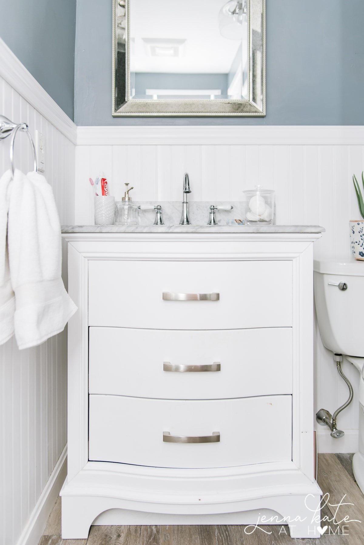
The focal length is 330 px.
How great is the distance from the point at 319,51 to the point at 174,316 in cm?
131

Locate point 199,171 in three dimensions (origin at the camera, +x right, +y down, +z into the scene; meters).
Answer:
(0.07, -0.43, 1.41)

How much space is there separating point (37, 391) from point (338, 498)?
1.06m

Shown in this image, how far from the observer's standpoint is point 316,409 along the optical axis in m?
1.40

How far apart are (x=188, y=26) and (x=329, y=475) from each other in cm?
187

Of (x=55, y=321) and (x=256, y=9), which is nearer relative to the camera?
(x=55, y=321)

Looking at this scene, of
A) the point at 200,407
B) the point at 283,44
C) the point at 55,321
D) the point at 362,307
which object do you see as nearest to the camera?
the point at 55,321

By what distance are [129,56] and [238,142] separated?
0.58m

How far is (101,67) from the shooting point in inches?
54.5

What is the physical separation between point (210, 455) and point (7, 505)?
0.54 m

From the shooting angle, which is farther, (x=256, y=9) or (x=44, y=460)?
(x=256, y=9)

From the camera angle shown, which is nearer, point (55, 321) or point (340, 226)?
point (55, 321)

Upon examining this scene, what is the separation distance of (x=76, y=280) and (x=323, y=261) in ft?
2.91

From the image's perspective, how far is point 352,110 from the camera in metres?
1.41

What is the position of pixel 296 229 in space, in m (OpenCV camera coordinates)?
(0.33, -0.12, 0.94)

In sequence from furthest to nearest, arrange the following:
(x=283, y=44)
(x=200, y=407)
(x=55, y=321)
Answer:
(x=283, y=44) > (x=200, y=407) > (x=55, y=321)

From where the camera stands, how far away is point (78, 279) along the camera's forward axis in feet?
3.16

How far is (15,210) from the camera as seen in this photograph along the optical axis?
2.25ft

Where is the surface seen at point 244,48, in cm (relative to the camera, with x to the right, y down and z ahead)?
(26, -94, 138)

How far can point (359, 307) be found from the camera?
117cm

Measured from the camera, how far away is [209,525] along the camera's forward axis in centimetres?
101

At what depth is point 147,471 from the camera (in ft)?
3.11

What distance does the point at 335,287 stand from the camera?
3.93 feet
